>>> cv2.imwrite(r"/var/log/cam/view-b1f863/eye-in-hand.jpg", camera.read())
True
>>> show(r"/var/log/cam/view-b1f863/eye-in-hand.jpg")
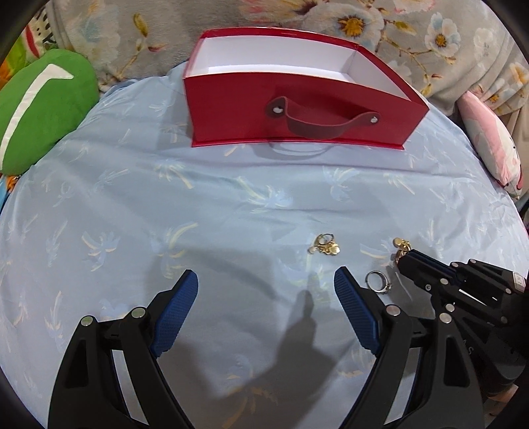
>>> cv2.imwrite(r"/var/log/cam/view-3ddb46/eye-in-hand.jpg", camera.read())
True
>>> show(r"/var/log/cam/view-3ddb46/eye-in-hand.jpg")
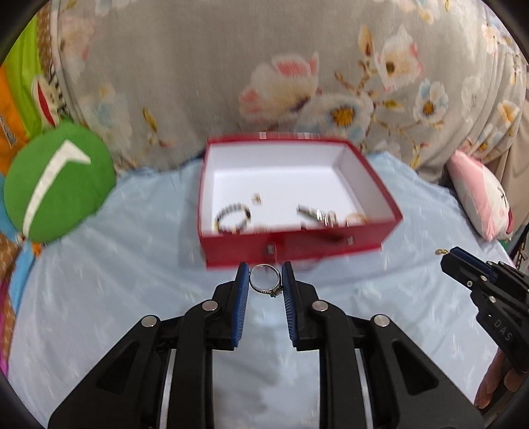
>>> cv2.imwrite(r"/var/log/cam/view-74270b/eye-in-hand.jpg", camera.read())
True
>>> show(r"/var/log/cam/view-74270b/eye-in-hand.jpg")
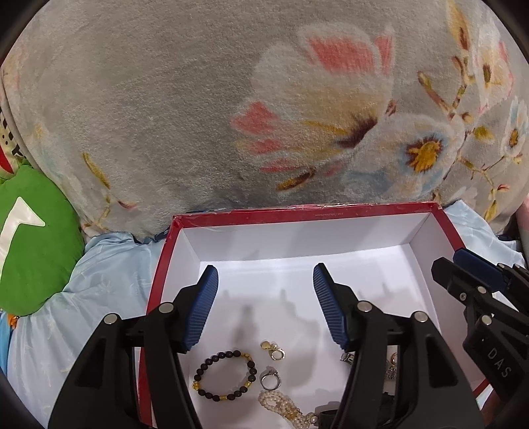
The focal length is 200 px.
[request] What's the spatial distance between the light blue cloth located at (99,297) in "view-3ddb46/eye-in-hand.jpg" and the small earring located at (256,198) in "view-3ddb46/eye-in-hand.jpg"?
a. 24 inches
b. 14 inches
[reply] b. 14 inches
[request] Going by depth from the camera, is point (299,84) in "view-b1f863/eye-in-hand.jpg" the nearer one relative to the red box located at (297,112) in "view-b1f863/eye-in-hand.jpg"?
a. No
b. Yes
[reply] b. Yes
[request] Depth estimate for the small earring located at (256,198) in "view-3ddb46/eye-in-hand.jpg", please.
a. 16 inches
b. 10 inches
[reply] a. 16 inches
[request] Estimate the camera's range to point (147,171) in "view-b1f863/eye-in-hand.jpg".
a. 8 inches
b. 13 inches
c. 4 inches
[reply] a. 8 inches
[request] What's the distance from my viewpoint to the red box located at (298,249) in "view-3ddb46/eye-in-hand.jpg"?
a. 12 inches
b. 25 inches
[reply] a. 12 inches
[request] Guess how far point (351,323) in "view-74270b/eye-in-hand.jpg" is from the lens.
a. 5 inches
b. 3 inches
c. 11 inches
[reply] b. 3 inches
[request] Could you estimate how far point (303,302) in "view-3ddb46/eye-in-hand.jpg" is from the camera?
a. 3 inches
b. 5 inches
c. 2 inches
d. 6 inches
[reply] a. 3 inches
